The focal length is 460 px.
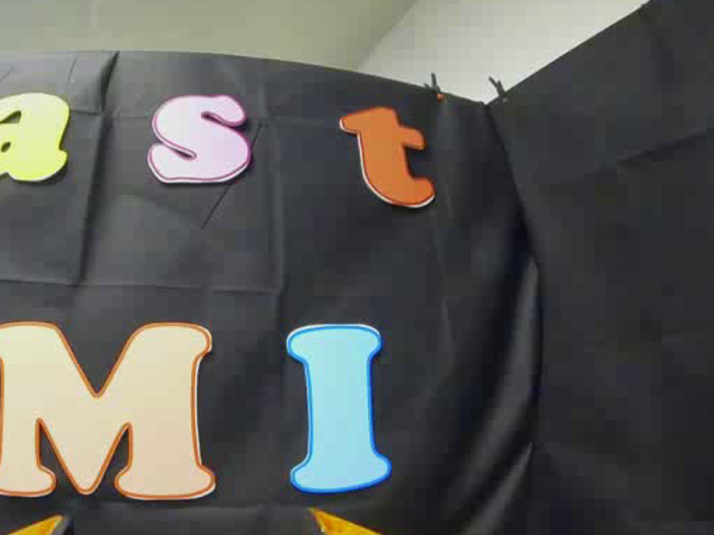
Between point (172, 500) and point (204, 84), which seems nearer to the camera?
point (172, 500)

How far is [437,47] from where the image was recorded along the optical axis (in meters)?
1.924

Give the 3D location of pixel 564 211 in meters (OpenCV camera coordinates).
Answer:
(0.523, -0.163, 1.012)

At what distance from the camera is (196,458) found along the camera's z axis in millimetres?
562

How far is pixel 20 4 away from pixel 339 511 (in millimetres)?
2881

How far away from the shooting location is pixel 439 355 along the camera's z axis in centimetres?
80.4

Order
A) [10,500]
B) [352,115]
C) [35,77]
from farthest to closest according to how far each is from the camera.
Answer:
[352,115]
[35,77]
[10,500]

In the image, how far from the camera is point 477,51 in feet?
5.405

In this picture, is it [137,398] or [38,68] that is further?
[38,68]

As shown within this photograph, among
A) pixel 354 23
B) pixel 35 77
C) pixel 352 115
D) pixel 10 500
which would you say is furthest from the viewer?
pixel 354 23

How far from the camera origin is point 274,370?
2.209 ft

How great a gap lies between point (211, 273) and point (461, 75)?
1538mm

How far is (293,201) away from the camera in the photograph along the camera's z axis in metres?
0.843

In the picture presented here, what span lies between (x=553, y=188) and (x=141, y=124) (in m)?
0.972

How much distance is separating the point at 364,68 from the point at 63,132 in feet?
7.761

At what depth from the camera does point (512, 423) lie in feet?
2.698

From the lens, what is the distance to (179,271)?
684 millimetres

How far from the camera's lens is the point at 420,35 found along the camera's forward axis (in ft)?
6.861

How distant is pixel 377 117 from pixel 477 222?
0.378 m

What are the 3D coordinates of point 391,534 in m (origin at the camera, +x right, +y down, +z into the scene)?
(0.101, 0.494, 0.641)

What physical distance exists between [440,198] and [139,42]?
2384 mm

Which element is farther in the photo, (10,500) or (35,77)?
(35,77)

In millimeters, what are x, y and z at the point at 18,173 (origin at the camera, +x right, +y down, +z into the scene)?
(-567, -213, 609)
